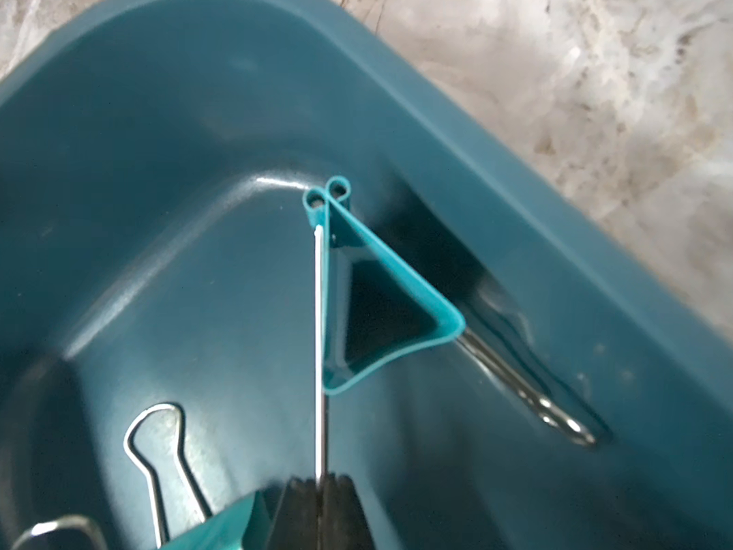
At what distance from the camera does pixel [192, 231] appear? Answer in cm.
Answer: Approx. 13.7 cm
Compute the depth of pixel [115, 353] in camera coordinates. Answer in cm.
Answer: Approx. 13.7 cm
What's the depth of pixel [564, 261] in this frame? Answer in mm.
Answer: Approx. 64 mm
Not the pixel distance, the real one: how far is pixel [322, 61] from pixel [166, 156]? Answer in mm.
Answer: Approx. 57 mm
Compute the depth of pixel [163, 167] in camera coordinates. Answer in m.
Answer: Approx. 0.118 m
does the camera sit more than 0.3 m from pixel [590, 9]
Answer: No
